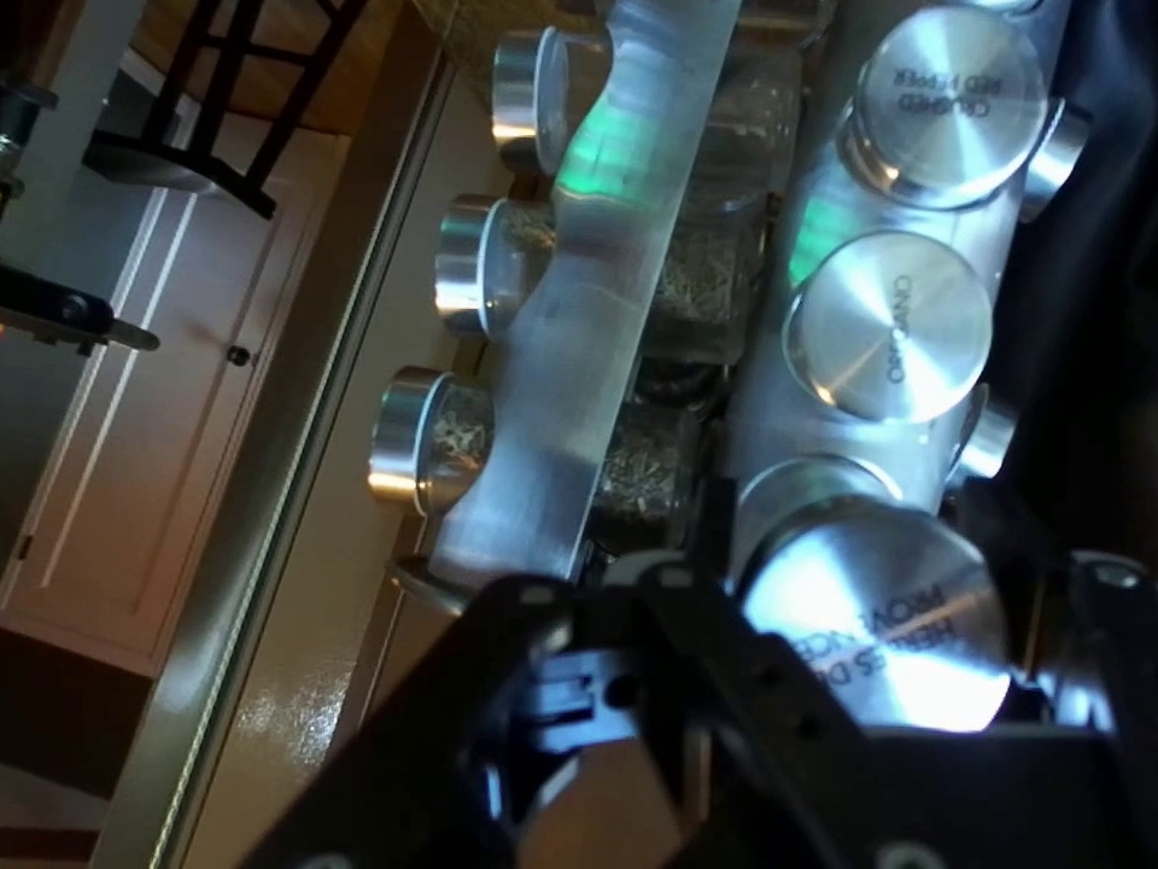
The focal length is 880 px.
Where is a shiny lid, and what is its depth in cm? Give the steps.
Pixel: (887, 333)
Edge pixels: (801, 290), (983, 363)
Apparent size = sqrt((983 - 801)^2 + (363 - 290)^2) = 196 px
Real size: about 4.1 cm
Depth = focal length * real size / apparent size = 880 * 4.1 / 196 = 18.4 cm
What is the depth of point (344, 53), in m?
2.708
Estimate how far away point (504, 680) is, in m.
0.101
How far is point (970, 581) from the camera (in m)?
0.139
